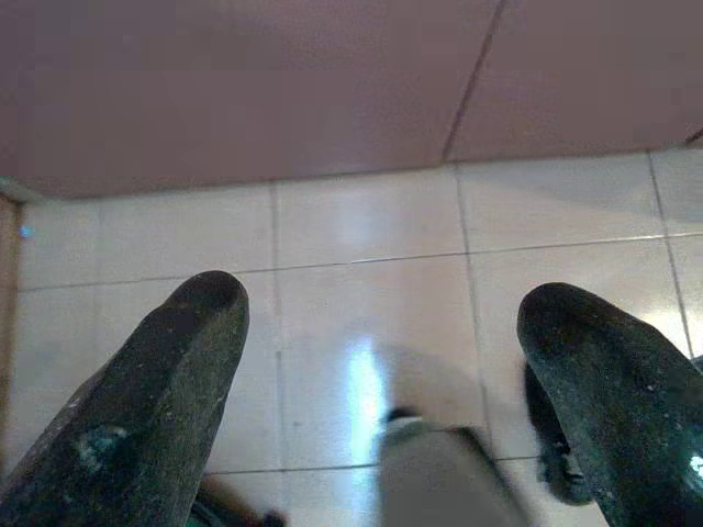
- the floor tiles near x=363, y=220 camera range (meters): 0.684
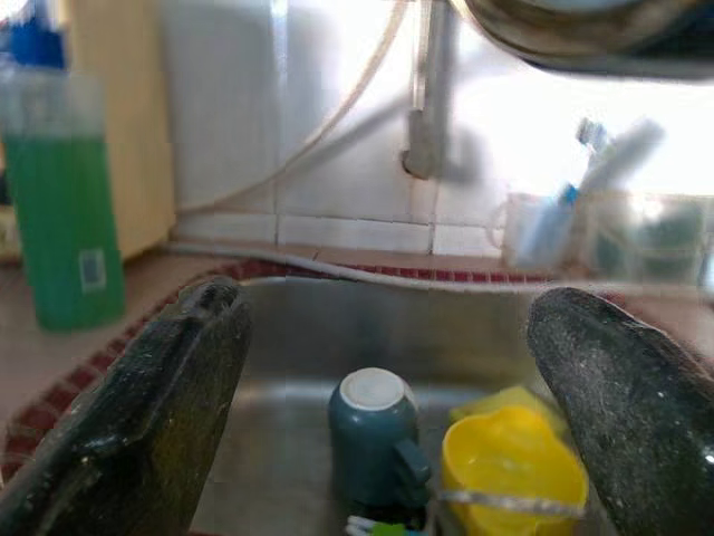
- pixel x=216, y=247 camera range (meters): 0.490
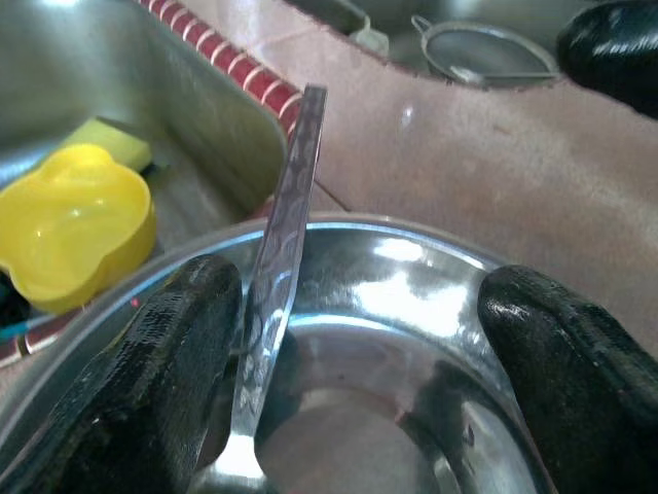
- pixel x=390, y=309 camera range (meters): 0.135
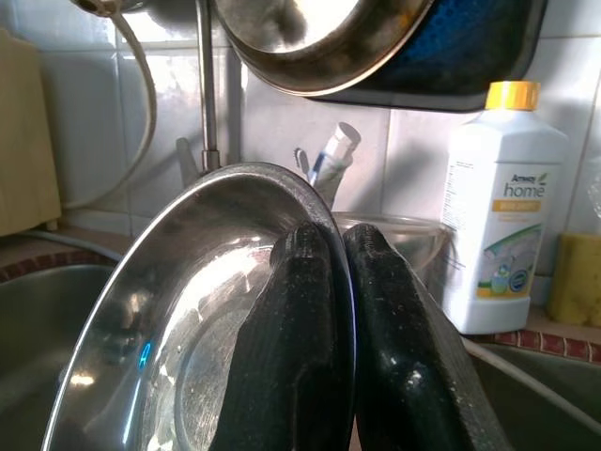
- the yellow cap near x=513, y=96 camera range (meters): 0.318
